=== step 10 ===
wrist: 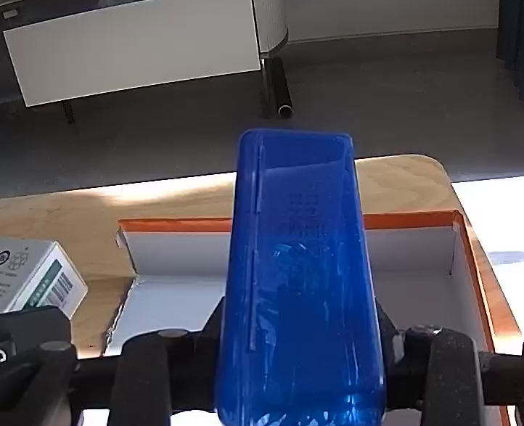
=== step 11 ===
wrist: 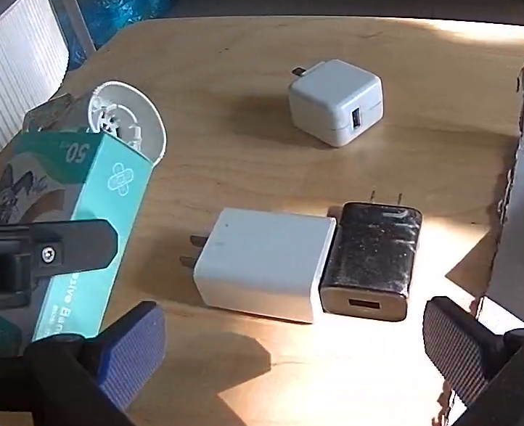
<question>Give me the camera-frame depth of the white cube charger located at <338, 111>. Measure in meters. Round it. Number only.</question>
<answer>0.26</answer>
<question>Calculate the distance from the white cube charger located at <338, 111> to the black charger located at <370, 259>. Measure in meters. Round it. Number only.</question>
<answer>0.09</answer>
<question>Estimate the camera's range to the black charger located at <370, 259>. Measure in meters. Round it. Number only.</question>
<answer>0.20</answer>
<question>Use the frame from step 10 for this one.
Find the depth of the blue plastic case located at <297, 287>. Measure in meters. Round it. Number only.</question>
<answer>0.10</answer>
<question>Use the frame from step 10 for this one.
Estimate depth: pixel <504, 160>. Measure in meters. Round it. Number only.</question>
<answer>1.08</answer>
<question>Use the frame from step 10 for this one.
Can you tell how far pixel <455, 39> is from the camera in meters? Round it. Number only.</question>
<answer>1.50</answer>
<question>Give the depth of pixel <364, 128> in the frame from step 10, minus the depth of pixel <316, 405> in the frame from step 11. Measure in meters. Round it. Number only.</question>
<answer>1.07</answer>
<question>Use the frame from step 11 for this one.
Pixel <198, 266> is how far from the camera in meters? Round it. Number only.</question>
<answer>0.21</answer>
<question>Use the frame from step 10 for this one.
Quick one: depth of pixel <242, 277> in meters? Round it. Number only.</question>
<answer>0.11</answer>
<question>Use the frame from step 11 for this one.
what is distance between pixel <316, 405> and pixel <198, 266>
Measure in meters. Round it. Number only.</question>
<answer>0.07</answer>
